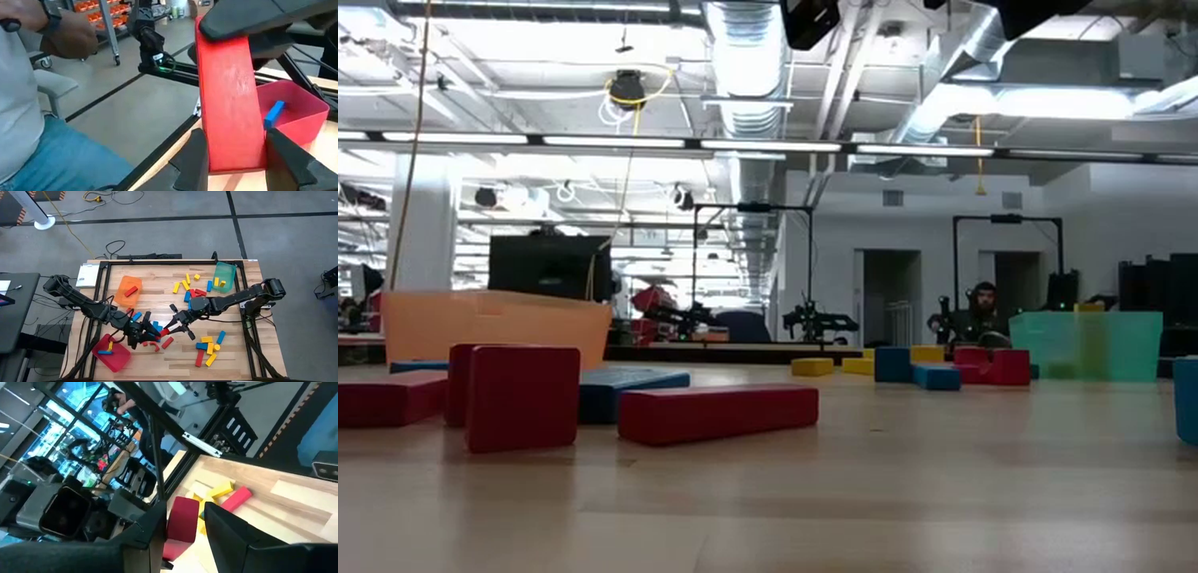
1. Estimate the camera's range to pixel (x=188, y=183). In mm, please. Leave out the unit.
63
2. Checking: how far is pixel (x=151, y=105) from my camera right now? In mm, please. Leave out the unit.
2106
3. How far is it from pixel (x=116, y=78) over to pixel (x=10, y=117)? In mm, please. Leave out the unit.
1973
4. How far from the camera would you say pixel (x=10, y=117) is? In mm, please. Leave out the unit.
674
